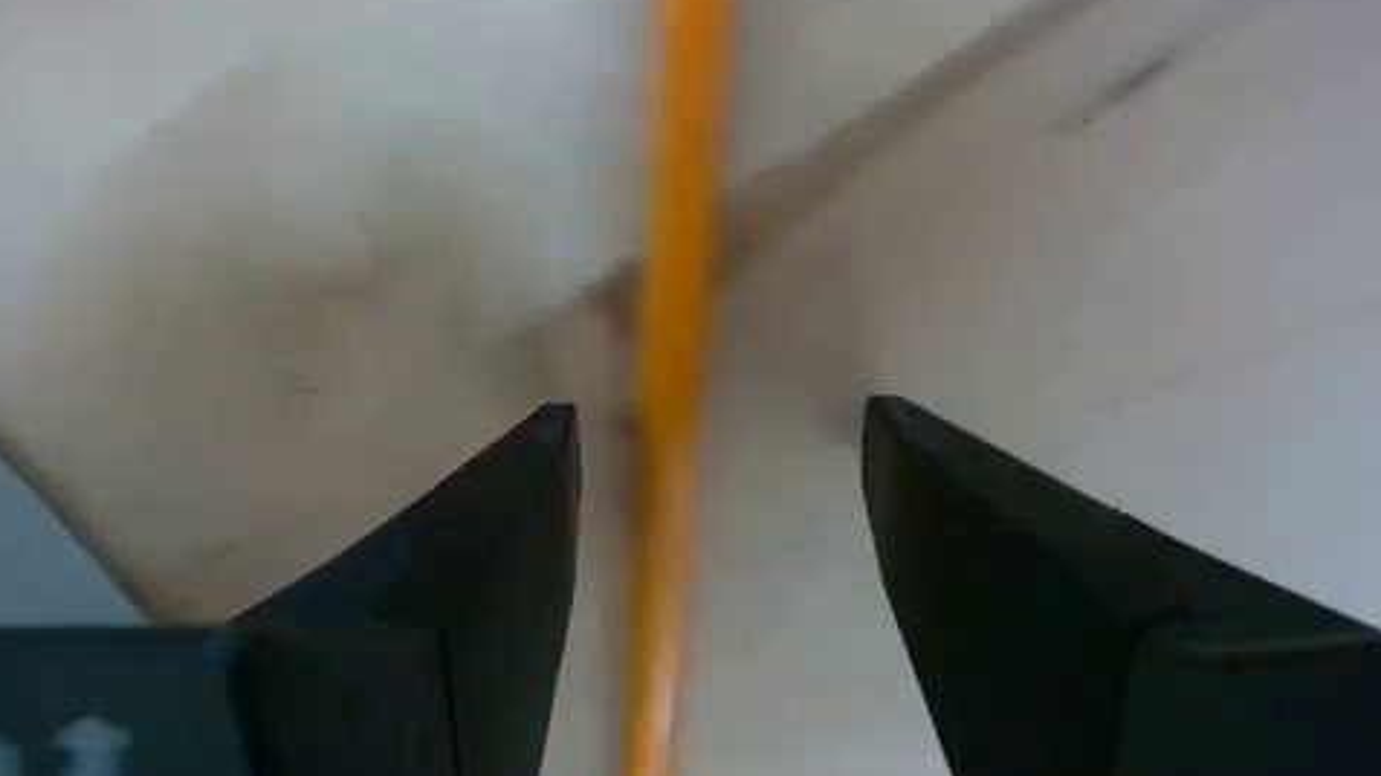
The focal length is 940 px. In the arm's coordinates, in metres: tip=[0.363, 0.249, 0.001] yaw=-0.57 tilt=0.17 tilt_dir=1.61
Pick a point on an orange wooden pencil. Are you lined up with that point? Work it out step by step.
Orange wooden pencil: at (693, 24)
Where the gripper would land: (716, 432)
Gap right in the picture ≈ -0.003 m
Gap up in the picture ≈ 0.047 m
Picture right, in the arm's axes = (cos(yaw), sin(yaw)) = (cos(-0.57), sin(-0.57)) = (0.842, -0.540)
Picture up, in the arm's axes = (-sin(yaw), cos(yaw)) = (0.540, 0.842)
Move = gap right × picture right + gap up × picture up = -0.003 × (0.842, -0.540) + 0.047 × (0.540, 0.842) = (0.023, 0.041) m
New position = tip + move = (0.363, 0.249) + (0.023, 0.041) = (0.386, 0.290) m
Length of the move = √(0.023² + 0.041²) = 0.047 m
Lined up (within 0.02 m)? 0.047 ≥ 0.02, so no
